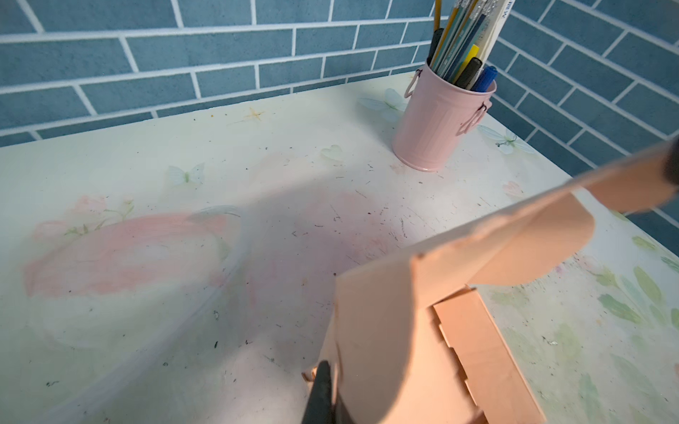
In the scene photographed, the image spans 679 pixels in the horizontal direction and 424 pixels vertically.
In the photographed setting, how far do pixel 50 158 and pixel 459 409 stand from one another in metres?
0.50

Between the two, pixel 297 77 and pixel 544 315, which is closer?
pixel 544 315

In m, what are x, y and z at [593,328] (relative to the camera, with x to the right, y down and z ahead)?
(0.301, 0.129, 0.287)

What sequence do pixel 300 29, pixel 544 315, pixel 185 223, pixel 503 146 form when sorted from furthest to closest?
pixel 503 146 → pixel 300 29 → pixel 544 315 → pixel 185 223

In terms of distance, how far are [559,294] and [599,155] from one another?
363 mm

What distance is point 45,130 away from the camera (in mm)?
288

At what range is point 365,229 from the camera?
0.30m

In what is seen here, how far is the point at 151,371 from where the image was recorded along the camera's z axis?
0.580 feet

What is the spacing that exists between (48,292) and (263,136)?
27.5 cm

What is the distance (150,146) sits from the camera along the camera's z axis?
308mm

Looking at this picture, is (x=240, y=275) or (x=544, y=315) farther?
(x=544, y=315)

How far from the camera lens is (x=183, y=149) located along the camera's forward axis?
31.7 cm

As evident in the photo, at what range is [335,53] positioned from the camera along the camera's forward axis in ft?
1.50

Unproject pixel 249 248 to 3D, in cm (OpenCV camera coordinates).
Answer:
(-9.8, 3.8, 25.5)

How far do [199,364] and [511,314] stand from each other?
0.32 metres

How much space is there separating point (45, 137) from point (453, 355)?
0.52 meters

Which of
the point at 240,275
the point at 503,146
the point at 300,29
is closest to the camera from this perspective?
the point at 240,275

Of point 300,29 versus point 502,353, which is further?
point 300,29

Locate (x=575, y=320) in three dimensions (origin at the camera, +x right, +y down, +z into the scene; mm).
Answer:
(280, 120, 288)

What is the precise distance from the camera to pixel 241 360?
19.4cm

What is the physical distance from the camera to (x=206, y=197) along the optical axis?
281 mm

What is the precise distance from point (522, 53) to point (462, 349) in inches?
24.04

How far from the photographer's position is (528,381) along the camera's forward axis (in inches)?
9.20
